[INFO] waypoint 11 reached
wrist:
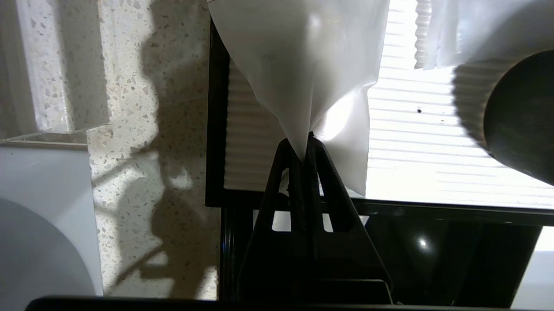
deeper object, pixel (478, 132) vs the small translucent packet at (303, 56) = pixel (478, 132)
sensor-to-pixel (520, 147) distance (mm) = 126
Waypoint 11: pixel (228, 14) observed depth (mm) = 117
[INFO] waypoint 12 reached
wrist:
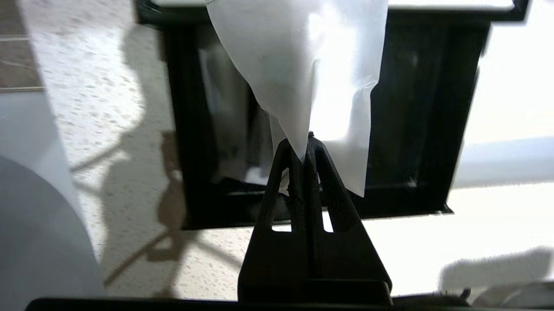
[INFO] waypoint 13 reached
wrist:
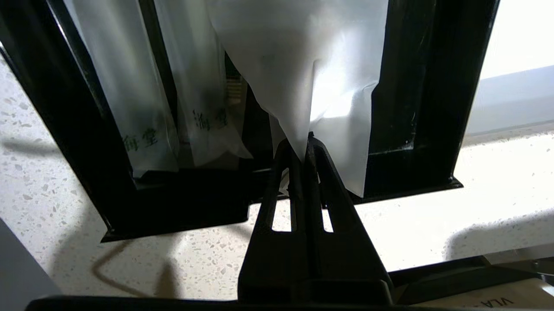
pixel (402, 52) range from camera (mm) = 162
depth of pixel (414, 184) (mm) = 172
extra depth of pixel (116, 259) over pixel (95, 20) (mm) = 115
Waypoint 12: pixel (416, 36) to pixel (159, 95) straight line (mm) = 202
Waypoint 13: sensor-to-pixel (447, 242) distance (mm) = 260
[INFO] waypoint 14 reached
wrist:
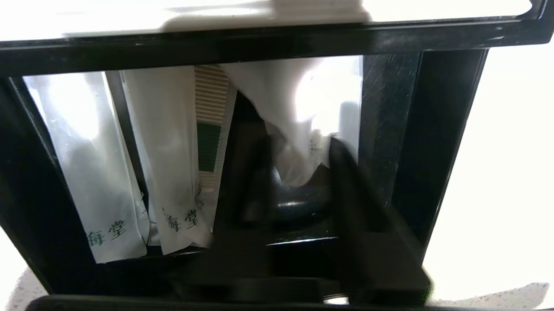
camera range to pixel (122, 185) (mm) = 155
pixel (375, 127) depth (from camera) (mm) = 162
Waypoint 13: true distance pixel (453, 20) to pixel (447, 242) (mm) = 202
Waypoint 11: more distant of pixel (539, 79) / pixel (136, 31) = pixel (136, 31)
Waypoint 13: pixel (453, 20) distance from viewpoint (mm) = 143
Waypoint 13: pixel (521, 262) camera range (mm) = 396
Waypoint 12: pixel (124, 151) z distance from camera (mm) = 226
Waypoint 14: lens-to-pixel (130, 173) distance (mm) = 155
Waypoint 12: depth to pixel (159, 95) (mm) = 215
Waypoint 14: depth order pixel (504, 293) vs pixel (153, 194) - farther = pixel (504, 293)
